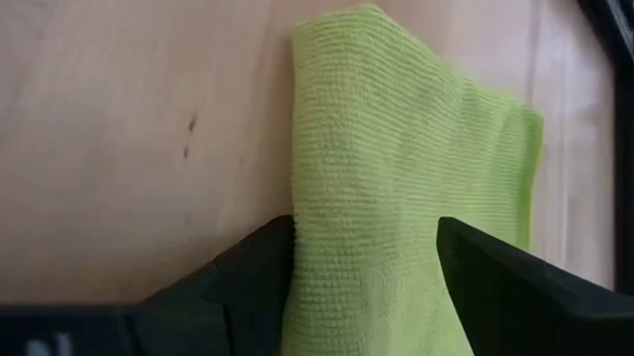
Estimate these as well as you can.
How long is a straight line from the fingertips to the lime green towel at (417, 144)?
4.5 centimeters.
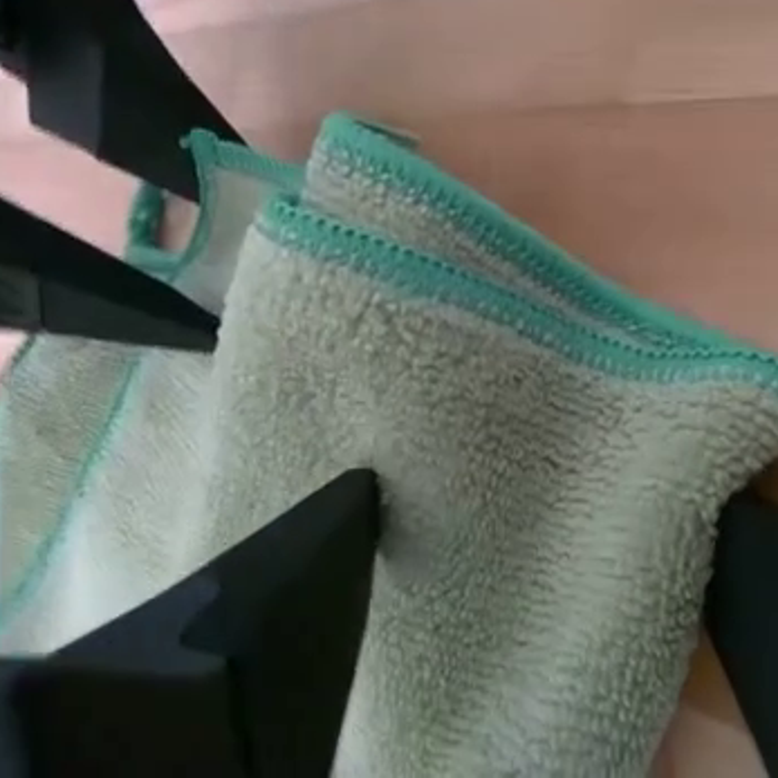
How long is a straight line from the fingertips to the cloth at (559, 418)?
1.2 centimeters.
